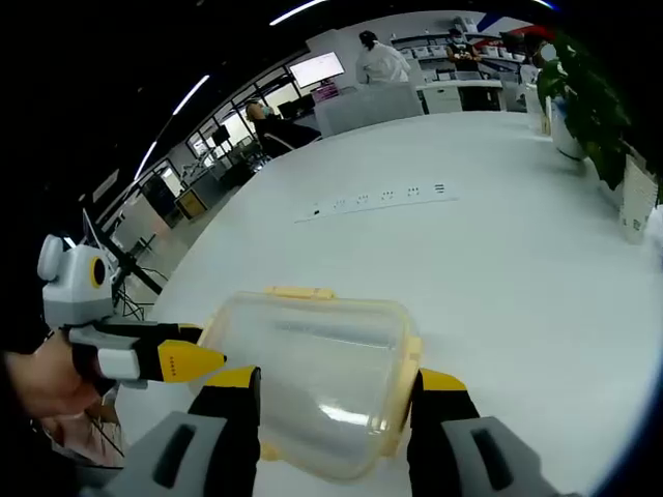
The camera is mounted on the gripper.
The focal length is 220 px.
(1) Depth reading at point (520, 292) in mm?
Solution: 144mm
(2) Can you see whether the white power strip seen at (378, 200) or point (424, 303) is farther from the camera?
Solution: The white power strip seen at (378, 200)
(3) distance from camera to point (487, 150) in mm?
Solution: 310mm
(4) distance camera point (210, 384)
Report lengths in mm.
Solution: 76mm
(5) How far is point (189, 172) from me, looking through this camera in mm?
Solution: 4134mm
